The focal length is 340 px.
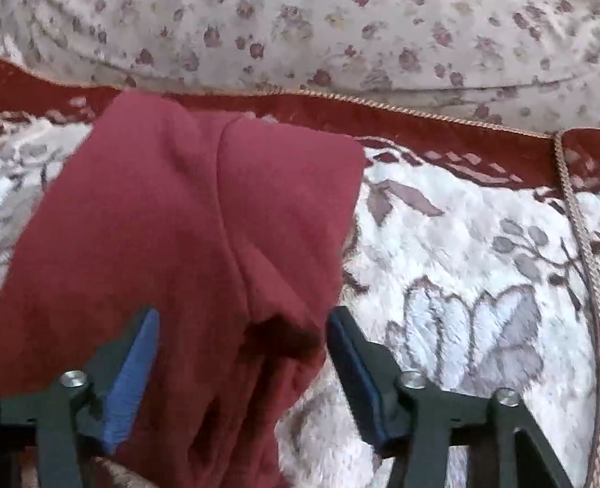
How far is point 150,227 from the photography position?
0.162 metres

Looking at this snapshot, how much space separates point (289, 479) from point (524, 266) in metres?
0.231

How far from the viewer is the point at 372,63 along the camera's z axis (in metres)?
0.382

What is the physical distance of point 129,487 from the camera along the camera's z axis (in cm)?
13.8

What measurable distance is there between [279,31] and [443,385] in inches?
16.49

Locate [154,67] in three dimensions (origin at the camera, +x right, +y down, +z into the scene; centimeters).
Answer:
(-20.5, -25.9, 42.0)

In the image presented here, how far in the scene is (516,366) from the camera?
0.186 metres

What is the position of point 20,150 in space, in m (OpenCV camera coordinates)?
(-0.337, -0.112, 0.305)

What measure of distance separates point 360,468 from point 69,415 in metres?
0.151

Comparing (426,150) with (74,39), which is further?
(74,39)

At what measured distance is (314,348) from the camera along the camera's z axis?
0.434 ft

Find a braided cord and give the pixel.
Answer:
(582, 239)

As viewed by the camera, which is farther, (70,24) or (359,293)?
(70,24)

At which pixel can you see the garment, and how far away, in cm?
(180, 239), 15.6 cm

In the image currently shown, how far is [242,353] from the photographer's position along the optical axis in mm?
129

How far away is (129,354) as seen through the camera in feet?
0.264

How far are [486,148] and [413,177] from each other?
0.505ft

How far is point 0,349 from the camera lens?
0.123 m
